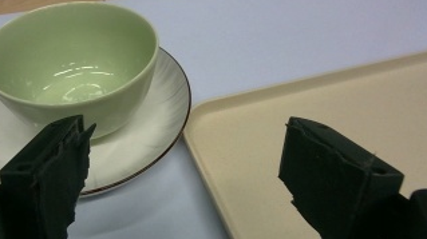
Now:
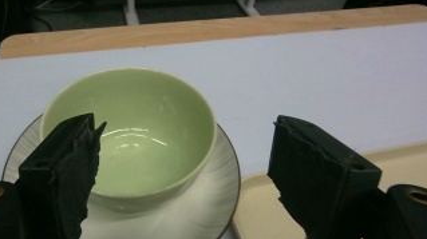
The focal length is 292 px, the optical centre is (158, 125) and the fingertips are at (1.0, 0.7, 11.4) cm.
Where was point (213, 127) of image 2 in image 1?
[155, 47]
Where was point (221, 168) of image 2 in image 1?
[174, 97]
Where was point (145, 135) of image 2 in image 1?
[98, 72]
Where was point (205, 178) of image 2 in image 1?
[160, 107]
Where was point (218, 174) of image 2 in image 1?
[172, 102]
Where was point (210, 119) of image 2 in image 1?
[154, 41]
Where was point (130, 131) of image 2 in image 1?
[81, 70]
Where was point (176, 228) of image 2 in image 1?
[128, 152]
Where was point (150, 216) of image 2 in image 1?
[105, 145]
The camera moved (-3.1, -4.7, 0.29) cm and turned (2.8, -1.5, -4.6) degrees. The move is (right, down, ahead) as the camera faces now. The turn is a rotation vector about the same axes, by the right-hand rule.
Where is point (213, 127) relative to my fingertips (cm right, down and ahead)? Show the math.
In image 1: (155, 47)
Lens distortion: small
Without the rotation = (155, 47) rotated by (-2.8, 1.5, 4.6) degrees = (168, 62)
Disparity in y = 62 - 127 = -65 px
Pixels from centre = 62 - 125 = -63 px
Depth = (focal length × move down - pixels from centre × move ahead) / disparity = (292 × (-4.7) - (-63) × 0.29) / (-65) = (-1372.4 - (-18.27)) / (-65) = -1354.13 / (-65) = 20.8 cm
Right of the camera = (x - centre x) × depth / focal length = (213 - 158) × 20.8 / 292 = 3.9 cm
Down from the camera = (y - centre y) × depth / focal length = (127 - 125) × 20.8 / 292 = 0.1 cm
Offset = (right, down, depth) - fingertips = (3.9, 0.1, 20.8) - (1.0, 0.7, 11.4) = (2.9, -0.6, 9.4) cm
Is that point where the fingertips would close? no
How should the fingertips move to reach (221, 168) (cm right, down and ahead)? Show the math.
In image 1: (174, 97)
Lens distortion: small
Without the rotation = (174, 97) rotated by (-2.8, 1.5, 4.6) degrees = (183, 113)
Disparity in y = 113 - 168 = -55 px
Pixels from centre = 113 - 125 = -12 px
Depth = (focal length × move down - pixels from centre × move ahead) / disparity = (292 × (-4.7) - (-12) × 0.29) / (-55) = (-1372.4 - (-3.48)) / (-55) = -1368.92 / (-55) = 24.9 cm
Right of the camera = (x - centre x) × depth / focal length = (221 - 158) × 24.9 / 292 = 5.4 cm
Down from the camera = (y - centre y) × depth / focal length = (168 - 125) × 24.9 / 292 = 3.7 cm
Offset = (right, down, depth) - fingertips = (5.4, 3.7, 24.9) - (1.0, 0.7, 11.4) = (4.4, 3.0, 13.5) cm
Is that point where the fingertips would close? no
